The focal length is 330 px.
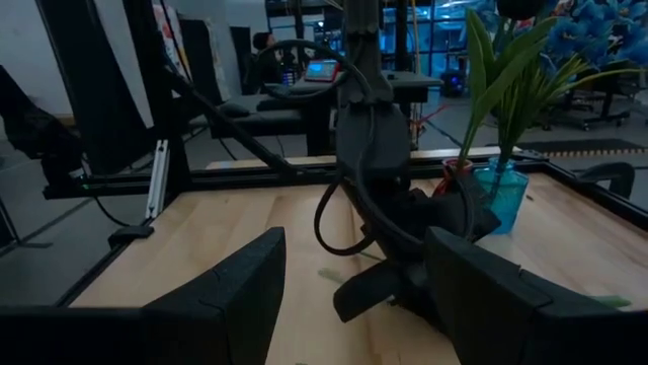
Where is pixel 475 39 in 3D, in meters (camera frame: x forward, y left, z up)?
(0.298, -0.135, 0.132)

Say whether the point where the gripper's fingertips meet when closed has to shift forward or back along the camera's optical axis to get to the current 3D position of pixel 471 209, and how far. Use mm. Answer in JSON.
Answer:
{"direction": "forward", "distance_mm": 170}

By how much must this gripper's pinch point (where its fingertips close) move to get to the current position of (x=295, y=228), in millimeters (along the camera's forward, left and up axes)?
(384, 58, -48)

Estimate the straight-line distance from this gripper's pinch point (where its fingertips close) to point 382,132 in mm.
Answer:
175

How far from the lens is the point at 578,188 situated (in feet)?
1.805

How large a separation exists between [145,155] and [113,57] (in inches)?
39.82

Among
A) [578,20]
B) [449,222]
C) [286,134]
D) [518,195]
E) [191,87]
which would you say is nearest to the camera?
[449,222]

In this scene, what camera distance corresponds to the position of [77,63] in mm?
2779

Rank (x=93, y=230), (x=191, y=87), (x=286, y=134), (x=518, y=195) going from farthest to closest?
(x=93, y=230) → (x=286, y=134) → (x=191, y=87) → (x=518, y=195)

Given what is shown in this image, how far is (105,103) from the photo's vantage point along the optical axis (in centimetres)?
305.8

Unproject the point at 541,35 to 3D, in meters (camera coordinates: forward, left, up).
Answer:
(0.282, -0.185, 0.128)

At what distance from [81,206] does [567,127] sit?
5.088 m

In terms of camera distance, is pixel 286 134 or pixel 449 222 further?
pixel 286 134

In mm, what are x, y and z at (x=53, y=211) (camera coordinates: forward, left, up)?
(2626, 2210, -221)

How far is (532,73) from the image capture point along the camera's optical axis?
33.9cm

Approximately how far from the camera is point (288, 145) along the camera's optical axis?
103.2 centimetres

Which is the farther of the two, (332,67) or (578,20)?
(332,67)

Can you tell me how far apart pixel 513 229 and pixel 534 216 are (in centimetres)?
6.0

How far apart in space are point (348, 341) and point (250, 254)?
10.03 inches

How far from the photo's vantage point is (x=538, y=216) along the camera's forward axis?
48.7 cm

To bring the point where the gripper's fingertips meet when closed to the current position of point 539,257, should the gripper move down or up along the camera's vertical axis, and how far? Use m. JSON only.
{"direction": "down", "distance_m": 0.071}

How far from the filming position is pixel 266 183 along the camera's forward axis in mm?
649

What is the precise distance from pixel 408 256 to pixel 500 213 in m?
0.234

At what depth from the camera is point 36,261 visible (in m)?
2.014

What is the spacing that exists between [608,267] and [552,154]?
127.41 inches

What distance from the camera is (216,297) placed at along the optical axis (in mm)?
62

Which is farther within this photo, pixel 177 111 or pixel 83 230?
pixel 83 230
